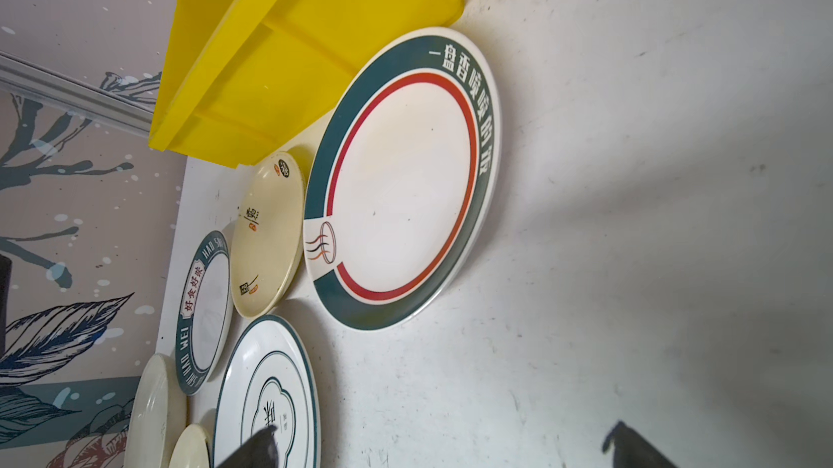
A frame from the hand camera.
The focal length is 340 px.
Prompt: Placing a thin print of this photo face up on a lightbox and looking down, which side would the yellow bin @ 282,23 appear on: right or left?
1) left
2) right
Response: 1) left

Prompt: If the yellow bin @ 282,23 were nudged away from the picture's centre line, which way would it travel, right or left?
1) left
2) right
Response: 1) left

